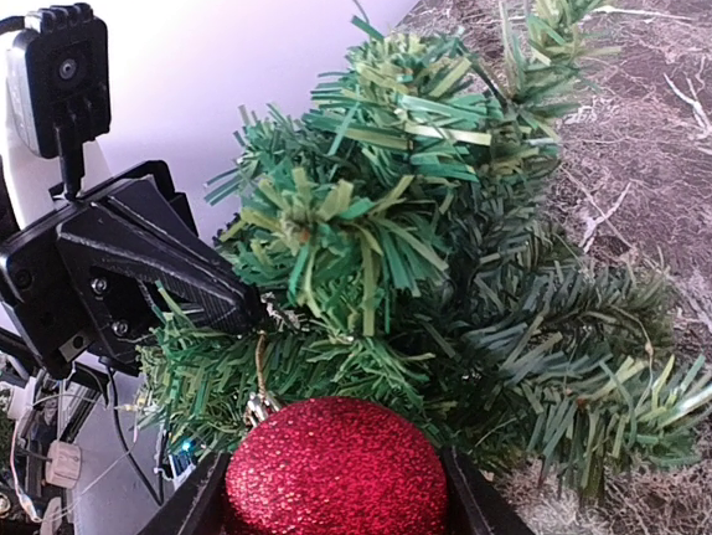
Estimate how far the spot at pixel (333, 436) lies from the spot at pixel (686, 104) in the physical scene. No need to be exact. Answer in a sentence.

The distance from the spot at pixel (686, 104) to the spot at pixel (333, 436) is 14 in.

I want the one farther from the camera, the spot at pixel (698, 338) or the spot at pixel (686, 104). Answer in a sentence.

Measured from the camera, the farther of the spot at pixel (698, 338) and the spot at pixel (686, 104) is the spot at pixel (686, 104).

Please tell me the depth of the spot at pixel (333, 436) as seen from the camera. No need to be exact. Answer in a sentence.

The spot at pixel (333, 436) is at a depth of 3 in.

